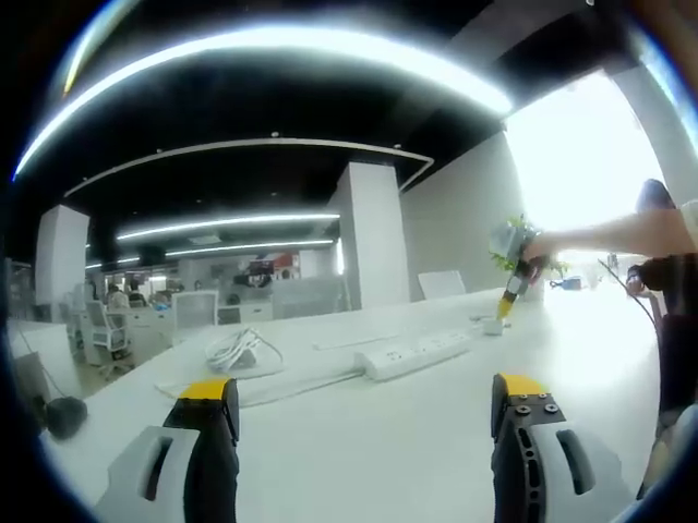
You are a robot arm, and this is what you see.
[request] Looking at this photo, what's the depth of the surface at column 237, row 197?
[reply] about 3.5 m
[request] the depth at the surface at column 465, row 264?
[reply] about 2.9 m
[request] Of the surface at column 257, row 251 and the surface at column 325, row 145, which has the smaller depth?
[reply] the surface at column 325, row 145
